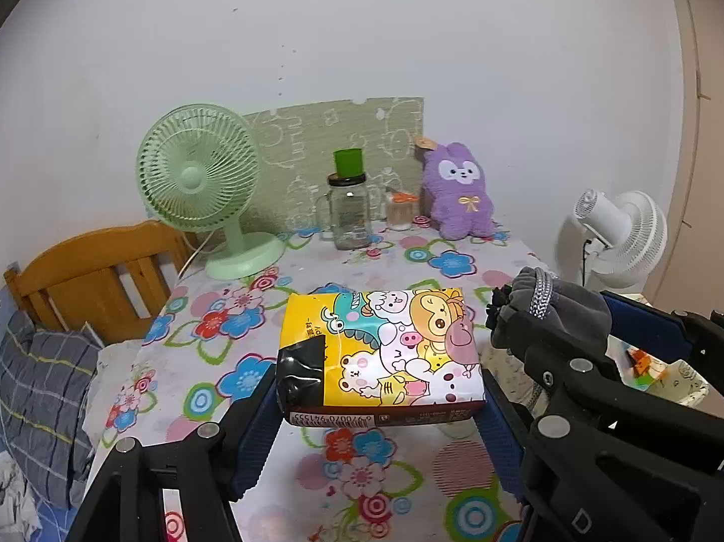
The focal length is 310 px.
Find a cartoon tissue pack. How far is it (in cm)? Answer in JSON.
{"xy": [382, 355], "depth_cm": 10.7}
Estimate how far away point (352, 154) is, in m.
0.51
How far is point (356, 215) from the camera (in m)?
0.56
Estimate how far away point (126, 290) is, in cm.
67.4
